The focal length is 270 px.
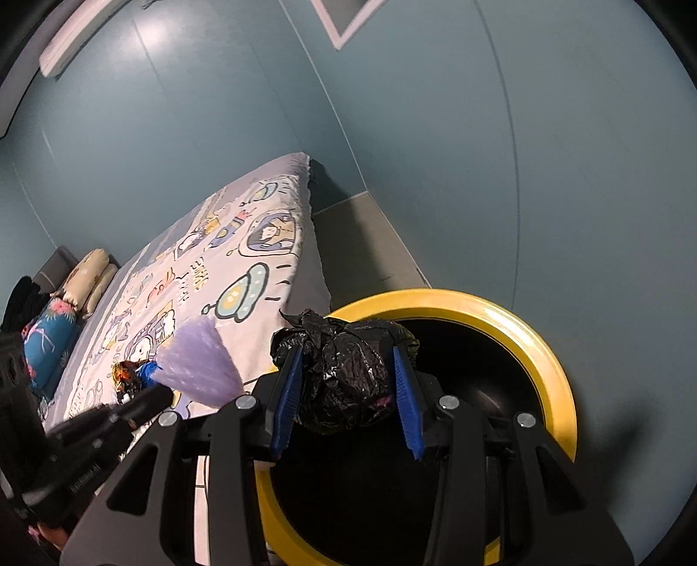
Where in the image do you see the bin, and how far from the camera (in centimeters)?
(553, 361), 14.7 centimeters

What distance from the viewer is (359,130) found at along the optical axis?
99.0 centimetres

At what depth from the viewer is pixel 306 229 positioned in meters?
0.76

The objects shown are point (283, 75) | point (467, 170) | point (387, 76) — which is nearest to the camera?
point (467, 170)

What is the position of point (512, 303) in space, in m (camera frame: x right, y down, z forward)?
(0.247, 0.030, 0.349)

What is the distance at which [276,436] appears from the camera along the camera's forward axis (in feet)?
0.22

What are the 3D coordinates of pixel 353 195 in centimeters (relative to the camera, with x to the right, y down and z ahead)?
(3.4, -59.1, 174.6)

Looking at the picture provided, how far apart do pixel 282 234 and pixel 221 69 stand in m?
1.33

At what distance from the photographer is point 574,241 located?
0.17m

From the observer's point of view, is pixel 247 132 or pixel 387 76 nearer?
pixel 387 76

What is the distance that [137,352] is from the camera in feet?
1.79

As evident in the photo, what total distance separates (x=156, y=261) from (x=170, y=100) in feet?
3.38

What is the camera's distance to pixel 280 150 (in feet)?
4.83

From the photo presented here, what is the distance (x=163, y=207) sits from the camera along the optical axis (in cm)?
151.1

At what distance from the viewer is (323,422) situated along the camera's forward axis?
0.12 metres

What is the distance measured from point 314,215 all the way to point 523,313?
1.61 m

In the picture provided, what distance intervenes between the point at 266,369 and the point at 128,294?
1.11 m

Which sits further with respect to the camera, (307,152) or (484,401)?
(307,152)

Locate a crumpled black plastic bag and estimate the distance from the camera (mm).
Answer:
[344,374], 114 mm
